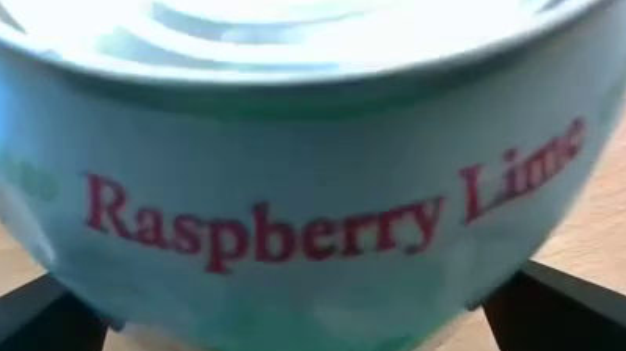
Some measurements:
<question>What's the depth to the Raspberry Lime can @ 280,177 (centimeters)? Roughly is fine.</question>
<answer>It's 5 centimeters away.</answer>
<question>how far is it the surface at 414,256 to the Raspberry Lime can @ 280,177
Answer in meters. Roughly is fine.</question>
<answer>My estimate is 0.02 meters.</answer>
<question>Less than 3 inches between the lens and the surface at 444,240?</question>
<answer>Yes.</answer>
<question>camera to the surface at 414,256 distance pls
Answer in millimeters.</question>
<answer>About 62 millimeters from the camera.</answer>
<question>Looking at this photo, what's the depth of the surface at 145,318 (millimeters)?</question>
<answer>Roughly 66 millimeters.</answer>
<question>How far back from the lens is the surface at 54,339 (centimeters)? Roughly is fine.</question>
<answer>Looks like 8 centimeters.</answer>
